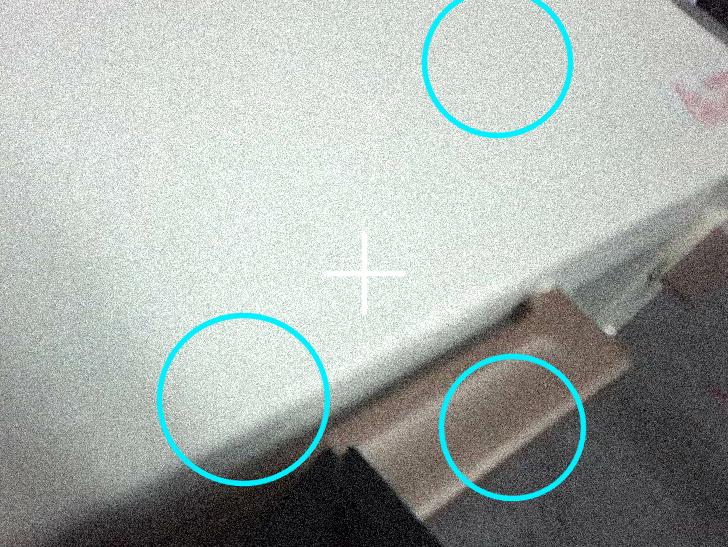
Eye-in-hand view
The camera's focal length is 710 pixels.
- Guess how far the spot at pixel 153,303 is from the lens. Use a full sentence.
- In camera coordinates, the spot at pixel 153,303 has a depth of 0.125 m.
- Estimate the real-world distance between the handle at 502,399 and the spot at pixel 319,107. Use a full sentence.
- The direct distance between the handle at 502,399 and the spot at pixel 319,107 works out to 0.081 m.
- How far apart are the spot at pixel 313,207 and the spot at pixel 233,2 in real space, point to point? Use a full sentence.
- The segment joining the spot at pixel 313,207 and the spot at pixel 233,2 has a length of 0.072 m.
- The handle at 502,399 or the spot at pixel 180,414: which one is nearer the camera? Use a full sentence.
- For the handle at 502,399 versus the spot at pixel 180,414, closer to the camera is the spot at pixel 180,414.
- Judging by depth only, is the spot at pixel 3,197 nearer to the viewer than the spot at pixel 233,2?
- yes
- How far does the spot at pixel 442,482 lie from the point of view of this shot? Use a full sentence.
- As far as I can tell, the spot at pixel 442,482 is 0.134 m from the camera.
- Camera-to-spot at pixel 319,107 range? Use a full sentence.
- The photo places the spot at pixel 319,107 at a depth of 0.172 m.
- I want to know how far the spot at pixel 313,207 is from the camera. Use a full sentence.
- From the viewpoint of this photo, the spot at pixel 313,207 is 0.151 m away.
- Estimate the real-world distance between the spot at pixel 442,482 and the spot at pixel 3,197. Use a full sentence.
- Going straight from the spot at pixel 442,482 to the spot at pixel 3,197 covers 0.097 m.
